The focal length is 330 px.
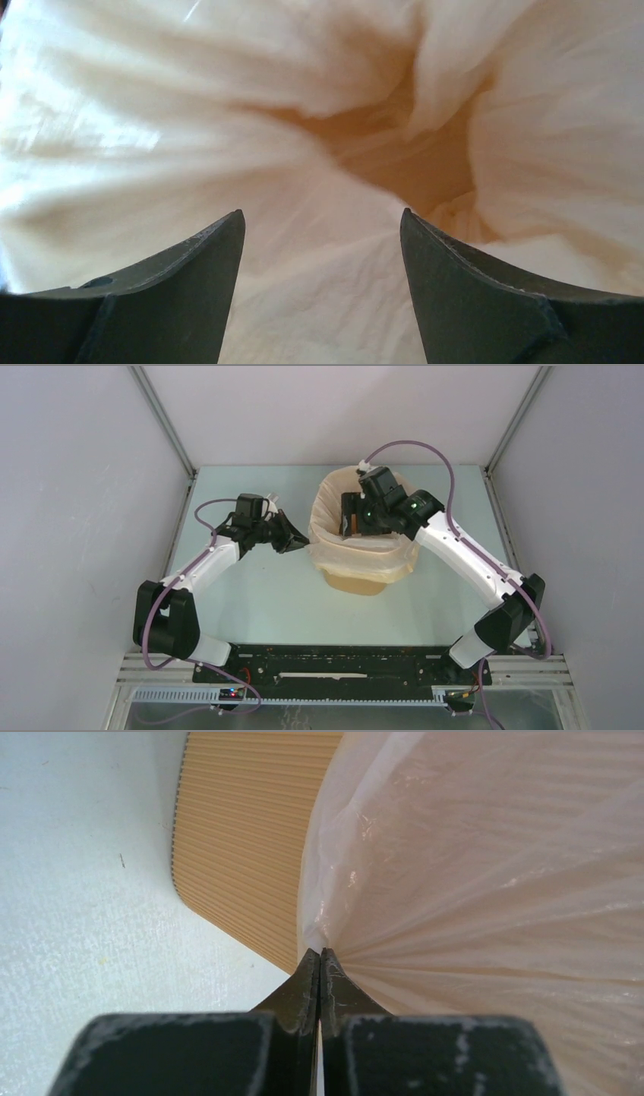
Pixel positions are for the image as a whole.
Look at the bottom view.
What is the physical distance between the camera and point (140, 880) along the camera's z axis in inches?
9.32

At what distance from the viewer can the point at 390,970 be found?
178 millimetres

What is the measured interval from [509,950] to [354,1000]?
123 millimetres

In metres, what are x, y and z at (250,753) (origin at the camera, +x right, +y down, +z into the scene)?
(-0.043, -0.095, 0.188)

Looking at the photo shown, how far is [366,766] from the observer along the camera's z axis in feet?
0.530

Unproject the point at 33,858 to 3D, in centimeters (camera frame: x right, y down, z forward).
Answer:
(-16.3, -3.2, 18.2)

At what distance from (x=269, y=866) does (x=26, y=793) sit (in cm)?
13.2

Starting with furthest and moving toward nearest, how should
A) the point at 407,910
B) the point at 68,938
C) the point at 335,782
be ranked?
the point at 68,938, the point at 407,910, the point at 335,782

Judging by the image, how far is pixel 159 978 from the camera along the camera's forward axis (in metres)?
0.280

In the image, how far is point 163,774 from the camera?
225mm

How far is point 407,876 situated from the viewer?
18.0cm

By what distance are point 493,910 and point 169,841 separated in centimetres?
22.6

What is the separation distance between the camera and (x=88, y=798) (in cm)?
19.4

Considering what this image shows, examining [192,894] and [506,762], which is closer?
[506,762]

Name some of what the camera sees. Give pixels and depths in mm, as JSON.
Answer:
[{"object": "bin", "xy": [236, 845], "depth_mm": 202}, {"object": "bag", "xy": [486, 876], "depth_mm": 168}]

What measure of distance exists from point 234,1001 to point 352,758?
1.014 ft

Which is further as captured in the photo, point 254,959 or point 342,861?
point 254,959

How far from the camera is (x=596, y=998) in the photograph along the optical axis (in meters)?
0.164
